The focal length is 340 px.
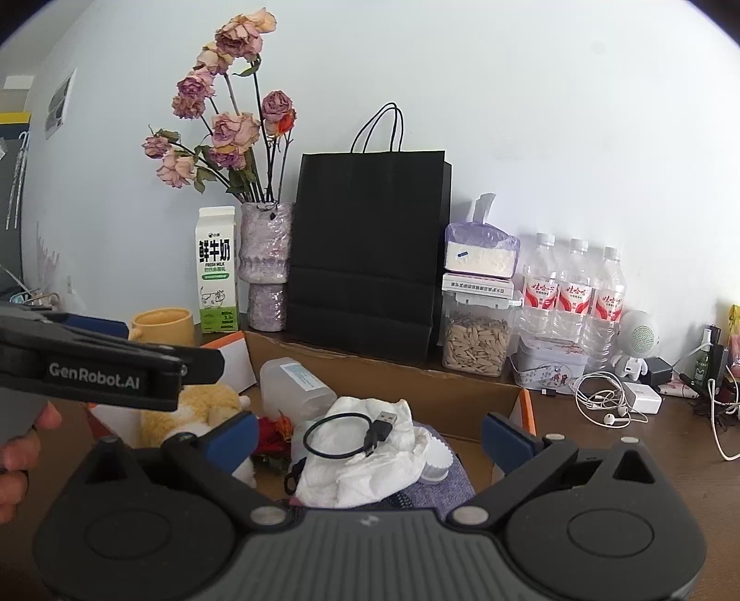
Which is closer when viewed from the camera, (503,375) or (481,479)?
(481,479)

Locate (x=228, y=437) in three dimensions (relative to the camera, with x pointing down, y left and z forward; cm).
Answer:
(3.4, 4.7, 10.2)

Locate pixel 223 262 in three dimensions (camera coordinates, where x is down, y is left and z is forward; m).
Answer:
(-0.127, 0.263, 0.566)

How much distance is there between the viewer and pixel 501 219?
53.5 centimetres

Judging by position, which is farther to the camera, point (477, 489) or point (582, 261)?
point (582, 261)

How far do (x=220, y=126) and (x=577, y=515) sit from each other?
1.931ft

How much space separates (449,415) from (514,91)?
0.553 metres

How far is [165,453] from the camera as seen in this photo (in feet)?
0.245

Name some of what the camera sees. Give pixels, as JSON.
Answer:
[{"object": "coiled black USB cable", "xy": [351, 427]}]

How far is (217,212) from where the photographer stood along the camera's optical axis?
0.560 m

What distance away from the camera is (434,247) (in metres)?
0.475

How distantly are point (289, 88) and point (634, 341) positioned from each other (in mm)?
827

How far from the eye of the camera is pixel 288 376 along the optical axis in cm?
30.9

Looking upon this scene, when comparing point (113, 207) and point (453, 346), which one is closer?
point (453, 346)

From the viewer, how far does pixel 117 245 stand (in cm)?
91.2

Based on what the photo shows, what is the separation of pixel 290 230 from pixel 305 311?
146 mm

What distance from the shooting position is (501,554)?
4.5 cm

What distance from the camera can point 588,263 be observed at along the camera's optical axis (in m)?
0.482
